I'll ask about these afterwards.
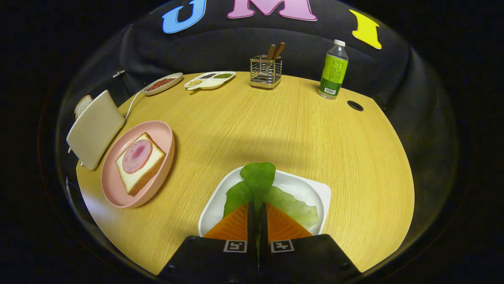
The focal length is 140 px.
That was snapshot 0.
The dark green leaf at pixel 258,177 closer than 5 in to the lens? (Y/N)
N
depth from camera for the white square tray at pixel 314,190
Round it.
The depth is 6 in.
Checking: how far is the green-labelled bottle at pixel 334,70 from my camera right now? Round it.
Looks like 10 in.
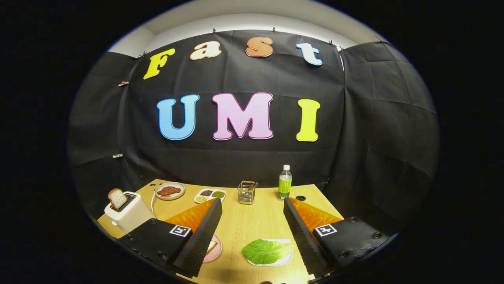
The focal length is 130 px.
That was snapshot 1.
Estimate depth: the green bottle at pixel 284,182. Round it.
Depth: 23 in.
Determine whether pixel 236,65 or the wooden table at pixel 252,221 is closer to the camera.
The wooden table at pixel 252,221 is closer.
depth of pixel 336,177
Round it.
34 in, roughly.
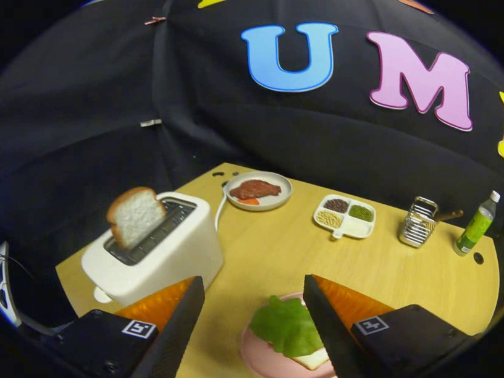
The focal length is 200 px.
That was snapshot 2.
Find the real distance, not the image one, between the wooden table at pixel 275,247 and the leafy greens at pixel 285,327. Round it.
About 9 in.
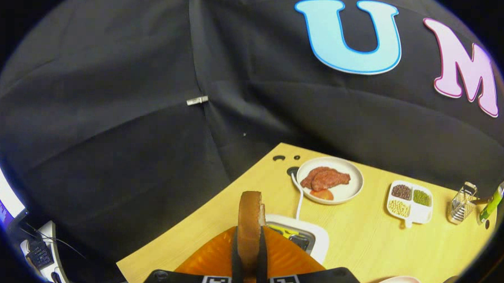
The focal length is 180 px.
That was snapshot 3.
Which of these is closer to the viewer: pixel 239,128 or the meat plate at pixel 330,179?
The meat plate at pixel 330,179, by the look of it.
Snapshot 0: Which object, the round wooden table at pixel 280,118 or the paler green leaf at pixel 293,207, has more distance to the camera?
The round wooden table, it's more distant.
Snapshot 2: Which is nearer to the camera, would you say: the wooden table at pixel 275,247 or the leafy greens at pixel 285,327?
The leafy greens, I think.
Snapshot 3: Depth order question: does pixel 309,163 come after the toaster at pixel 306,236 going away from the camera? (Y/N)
Y
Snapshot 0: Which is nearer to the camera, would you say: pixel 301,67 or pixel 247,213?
Pixel 247,213, it seems.
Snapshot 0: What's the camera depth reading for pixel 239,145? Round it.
Approximately 9 in.
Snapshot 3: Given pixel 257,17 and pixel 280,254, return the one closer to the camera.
Pretty sure it's pixel 280,254.
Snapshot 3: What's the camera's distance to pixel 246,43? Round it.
The camera is 25 in from pixel 246,43.
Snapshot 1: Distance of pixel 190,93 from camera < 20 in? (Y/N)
N
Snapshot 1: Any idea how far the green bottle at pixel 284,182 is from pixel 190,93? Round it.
It's about 33 in.
